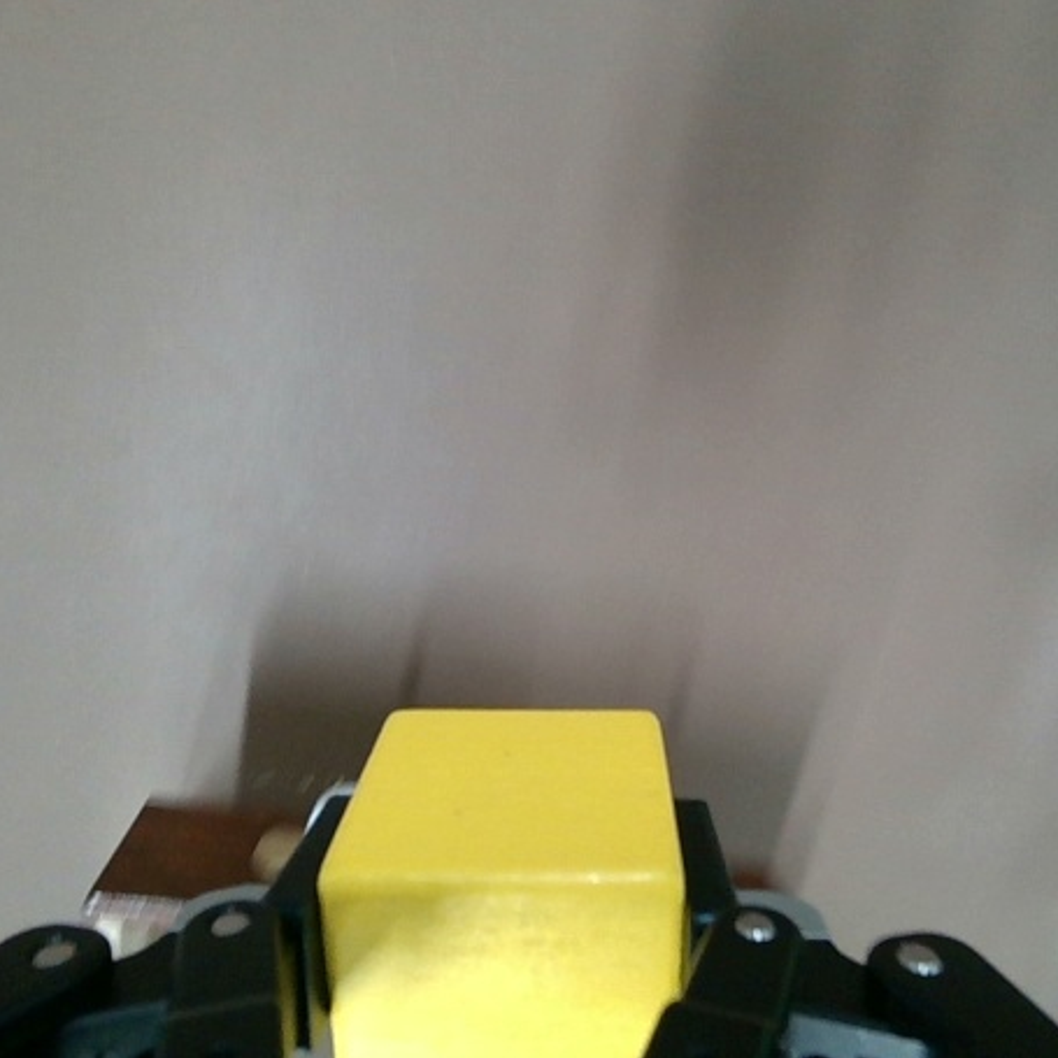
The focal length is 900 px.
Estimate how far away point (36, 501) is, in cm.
49.6
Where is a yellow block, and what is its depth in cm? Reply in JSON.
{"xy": [501, 880], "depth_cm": 12.5}
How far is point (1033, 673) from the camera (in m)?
0.600
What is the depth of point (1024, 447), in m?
0.553
